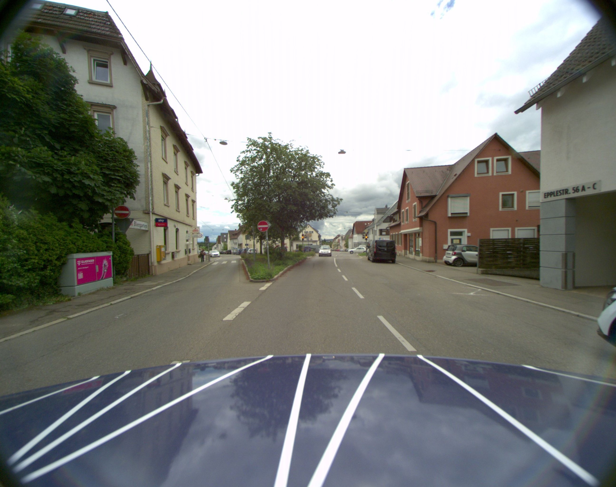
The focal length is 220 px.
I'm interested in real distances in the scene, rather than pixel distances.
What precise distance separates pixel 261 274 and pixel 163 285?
191 inches

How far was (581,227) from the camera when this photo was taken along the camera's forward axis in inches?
277

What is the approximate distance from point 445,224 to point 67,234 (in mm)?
21867

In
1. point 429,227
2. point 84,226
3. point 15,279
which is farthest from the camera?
point 429,227

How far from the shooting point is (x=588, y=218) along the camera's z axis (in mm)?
7008

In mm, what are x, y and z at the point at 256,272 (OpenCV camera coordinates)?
(-2442, 1232, 9997)

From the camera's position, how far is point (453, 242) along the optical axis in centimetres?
1756

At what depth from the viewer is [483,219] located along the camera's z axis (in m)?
16.8

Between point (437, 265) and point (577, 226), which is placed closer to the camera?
point (577, 226)

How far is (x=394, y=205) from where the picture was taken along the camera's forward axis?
46272 millimetres

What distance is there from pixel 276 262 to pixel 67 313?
9.69 m

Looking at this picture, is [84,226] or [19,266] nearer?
[19,266]

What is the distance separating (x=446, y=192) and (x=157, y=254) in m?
21.3

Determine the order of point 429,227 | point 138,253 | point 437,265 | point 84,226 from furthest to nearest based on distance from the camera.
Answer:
point 429,227 > point 437,265 > point 138,253 > point 84,226

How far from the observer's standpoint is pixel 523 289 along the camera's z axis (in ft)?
25.2

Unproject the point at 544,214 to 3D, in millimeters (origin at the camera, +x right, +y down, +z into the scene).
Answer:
(7949, -1069, 7298)

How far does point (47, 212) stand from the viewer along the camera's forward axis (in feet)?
26.7

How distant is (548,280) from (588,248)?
153 centimetres

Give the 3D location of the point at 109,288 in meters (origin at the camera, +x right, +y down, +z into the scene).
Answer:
(-8.50, 1.80, 9.23)

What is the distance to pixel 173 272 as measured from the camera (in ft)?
51.9

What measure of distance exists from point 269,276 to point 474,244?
54.5ft

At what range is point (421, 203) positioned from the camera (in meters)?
19.1
